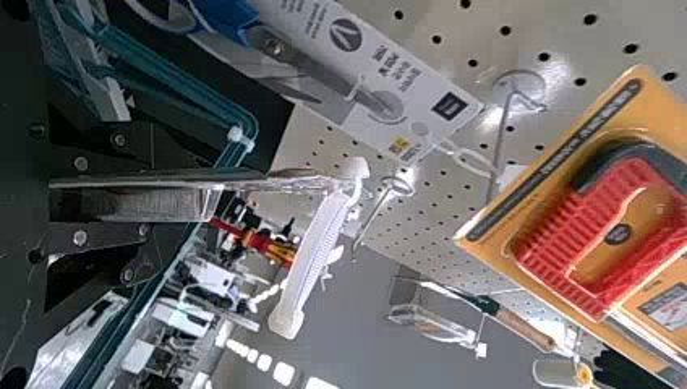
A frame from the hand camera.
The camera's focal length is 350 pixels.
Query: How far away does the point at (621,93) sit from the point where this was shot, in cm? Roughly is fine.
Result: Close to 16cm.
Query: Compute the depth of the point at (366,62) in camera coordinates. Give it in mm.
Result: Approximately 174mm.
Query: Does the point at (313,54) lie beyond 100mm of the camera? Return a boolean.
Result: true
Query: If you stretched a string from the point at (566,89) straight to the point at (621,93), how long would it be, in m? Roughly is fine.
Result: Approximately 0.07m.
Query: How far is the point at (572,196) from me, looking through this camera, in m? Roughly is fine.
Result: The depth is 0.18m.
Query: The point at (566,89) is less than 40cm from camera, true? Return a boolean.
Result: true
